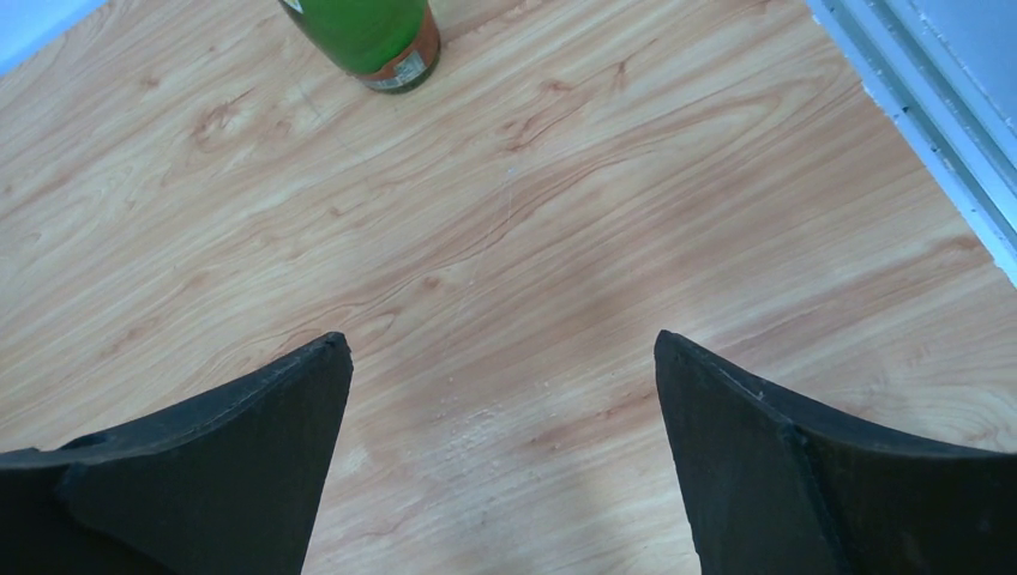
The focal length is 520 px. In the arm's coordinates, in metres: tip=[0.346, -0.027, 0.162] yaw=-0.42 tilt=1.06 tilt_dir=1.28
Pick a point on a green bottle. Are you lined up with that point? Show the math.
Green bottle: at (375, 35)
Spot straight below the gripper: (555, 358)
Offset right in the image ≈ -0.081 m
Offset up in the image ≈ 0.169 m
Image right, in the arm's axes = (cos(yaw), sin(yaw)) = (cos(-0.42), sin(-0.42)) = (0.913, -0.408)
Image up, in the arm's axes = (-sin(yaw), cos(yaw)) = (0.408, 0.913)
Move = offset right × image right + offset up × image up = -0.081 × (0.913, -0.408) + 0.169 × (0.408, 0.913) = (-0.005, 0.187) m
New position = tip + move = (0.346, -0.027) + (-0.005, 0.187) = (0.341, 0.160) m
Distance to move = √((-0.005)² + 0.187²) = 0.187 m
Lined up (within 0.02 m)? 0.187 ≥ 0.02, so no
